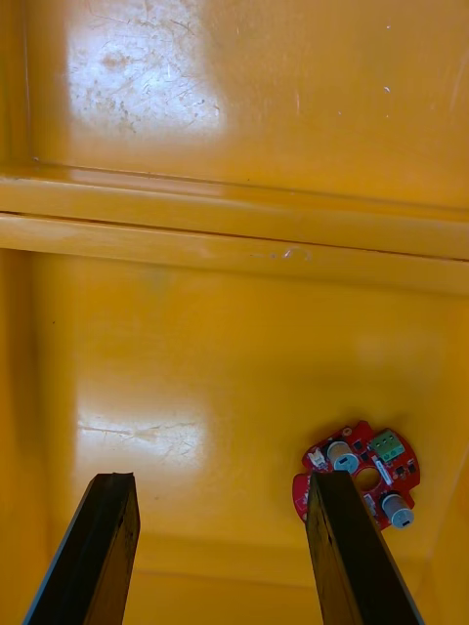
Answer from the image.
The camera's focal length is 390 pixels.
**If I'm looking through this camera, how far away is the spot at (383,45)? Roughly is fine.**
195 mm

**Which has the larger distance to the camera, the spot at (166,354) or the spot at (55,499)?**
the spot at (55,499)

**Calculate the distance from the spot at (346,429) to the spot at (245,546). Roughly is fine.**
133 mm

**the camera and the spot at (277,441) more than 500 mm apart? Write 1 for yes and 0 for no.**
0

